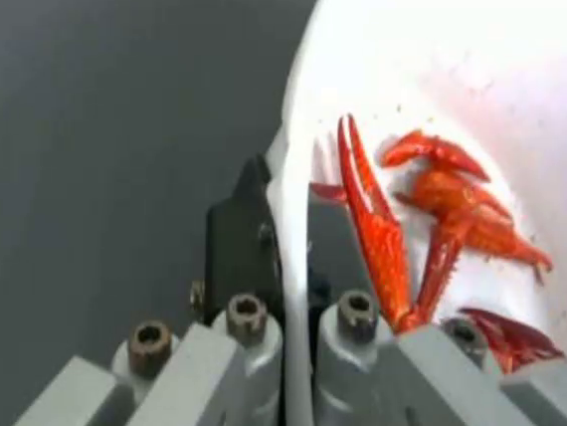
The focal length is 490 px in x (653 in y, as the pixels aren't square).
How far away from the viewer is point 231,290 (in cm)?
10.5

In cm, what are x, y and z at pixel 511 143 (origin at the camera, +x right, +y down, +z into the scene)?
(10.3, -2.4, 23.3)

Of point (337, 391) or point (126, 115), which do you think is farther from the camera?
point (126, 115)

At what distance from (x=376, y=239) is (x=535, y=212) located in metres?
0.089

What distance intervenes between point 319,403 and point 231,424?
0.022 meters

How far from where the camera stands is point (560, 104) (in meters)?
0.221

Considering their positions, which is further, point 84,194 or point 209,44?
point 209,44

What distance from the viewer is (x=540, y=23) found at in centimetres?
20.7

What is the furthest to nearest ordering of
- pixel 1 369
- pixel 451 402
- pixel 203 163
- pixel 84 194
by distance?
pixel 203 163 > pixel 84 194 > pixel 1 369 > pixel 451 402

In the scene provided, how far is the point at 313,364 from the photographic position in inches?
4.19

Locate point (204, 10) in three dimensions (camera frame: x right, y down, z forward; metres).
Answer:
(-0.038, -0.072, 0.225)

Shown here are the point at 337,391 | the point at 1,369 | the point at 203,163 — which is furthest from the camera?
the point at 203,163

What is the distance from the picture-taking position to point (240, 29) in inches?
9.17

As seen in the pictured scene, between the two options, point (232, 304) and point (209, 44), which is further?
point (209, 44)

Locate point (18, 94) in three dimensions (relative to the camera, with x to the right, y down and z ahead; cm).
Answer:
(-9.9, -3.3, 16.9)

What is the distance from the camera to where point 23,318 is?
0.502ft

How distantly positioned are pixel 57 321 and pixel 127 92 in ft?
0.249

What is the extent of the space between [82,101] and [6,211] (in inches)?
1.76

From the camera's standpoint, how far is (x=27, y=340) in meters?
0.152

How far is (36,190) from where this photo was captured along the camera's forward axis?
0.165 metres

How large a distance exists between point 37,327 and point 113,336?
0.026 m

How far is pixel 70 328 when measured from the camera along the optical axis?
0.160 meters
